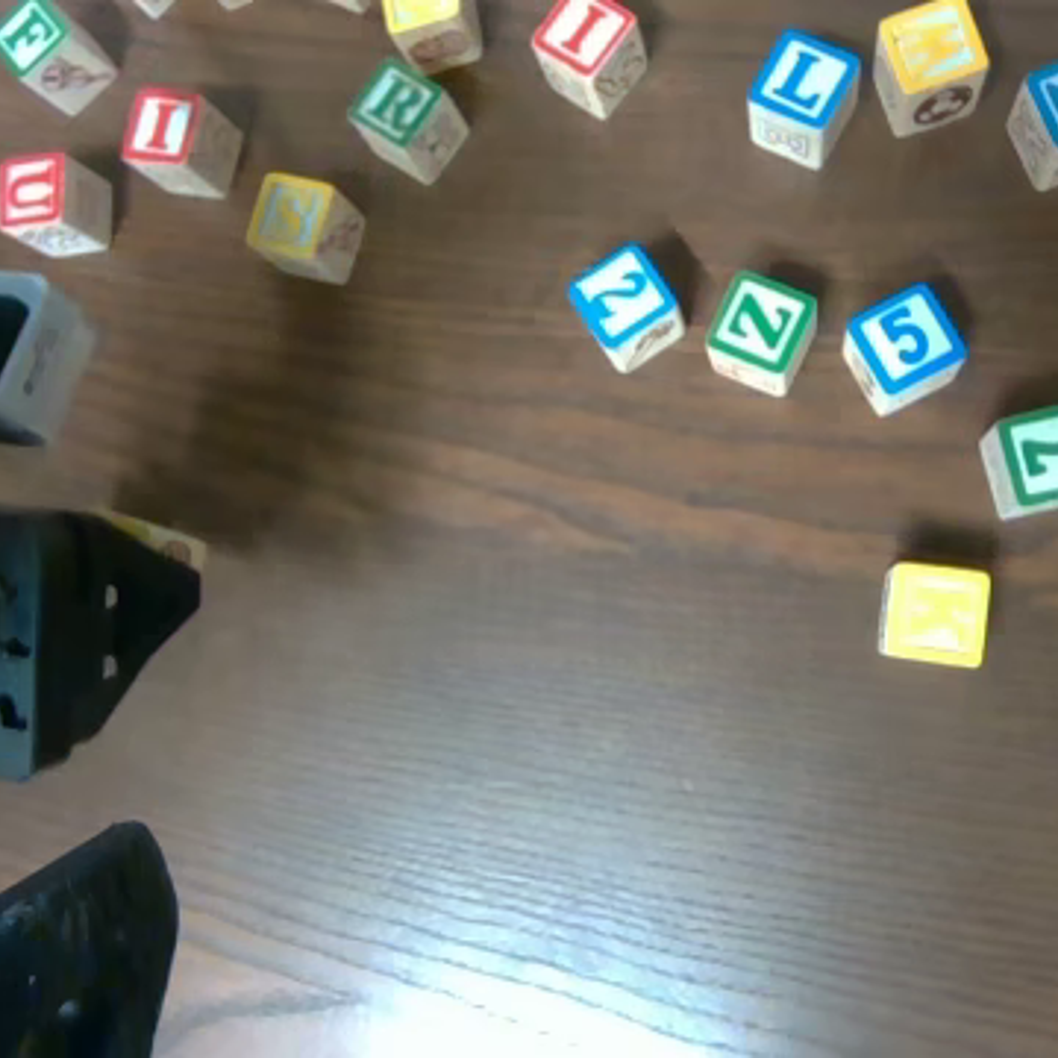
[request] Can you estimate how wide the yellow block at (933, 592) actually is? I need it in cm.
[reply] About 3.1 cm across.
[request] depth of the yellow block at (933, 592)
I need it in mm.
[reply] Depth: 307 mm.
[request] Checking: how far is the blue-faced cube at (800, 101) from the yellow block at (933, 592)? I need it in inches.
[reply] Straight line: 6.9 in.
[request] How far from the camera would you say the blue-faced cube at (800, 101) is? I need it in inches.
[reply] The camera is 13.1 in from the blue-faced cube at (800, 101).
